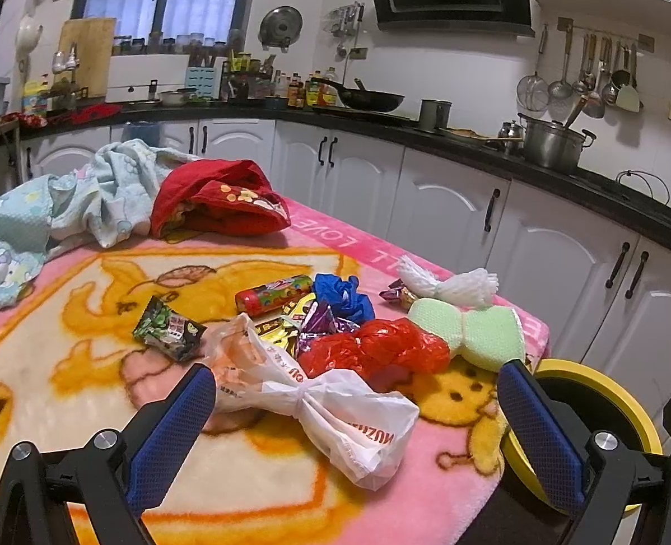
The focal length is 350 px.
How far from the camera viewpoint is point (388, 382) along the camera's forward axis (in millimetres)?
310

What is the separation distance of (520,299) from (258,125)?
1402 mm

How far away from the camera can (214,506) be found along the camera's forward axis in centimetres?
17.7

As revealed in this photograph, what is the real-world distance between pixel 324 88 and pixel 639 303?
6.209 ft

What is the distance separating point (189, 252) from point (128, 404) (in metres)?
0.288

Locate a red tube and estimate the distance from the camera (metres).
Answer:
[274,294], 0.374 metres

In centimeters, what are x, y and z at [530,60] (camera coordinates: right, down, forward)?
(81.8, -91.2, 109.1)

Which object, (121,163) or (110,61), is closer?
(121,163)

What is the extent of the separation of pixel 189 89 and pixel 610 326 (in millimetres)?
2191

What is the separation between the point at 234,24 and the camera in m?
1.754

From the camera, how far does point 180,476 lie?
0.626 ft

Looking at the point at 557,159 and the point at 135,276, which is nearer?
the point at 135,276

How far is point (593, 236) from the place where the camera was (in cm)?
68.5

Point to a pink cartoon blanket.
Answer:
(17, 367)

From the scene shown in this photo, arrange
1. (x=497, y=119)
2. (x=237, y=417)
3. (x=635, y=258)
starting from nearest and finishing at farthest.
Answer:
(x=237, y=417) → (x=635, y=258) → (x=497, y=119)

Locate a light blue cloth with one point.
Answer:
(33, 233)

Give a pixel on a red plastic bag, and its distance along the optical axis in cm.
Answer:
(381, 350), 27.9 cm

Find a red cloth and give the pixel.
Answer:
(224, 199)

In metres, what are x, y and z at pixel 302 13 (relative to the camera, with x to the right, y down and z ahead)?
(-0.252, -1.772, 1.867)

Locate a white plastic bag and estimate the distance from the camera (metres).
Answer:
(330, 412), 0.222 metres

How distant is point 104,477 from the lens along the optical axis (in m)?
0.052

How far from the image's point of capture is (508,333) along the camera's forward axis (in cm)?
32.6

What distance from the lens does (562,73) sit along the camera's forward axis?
1007 millimetres
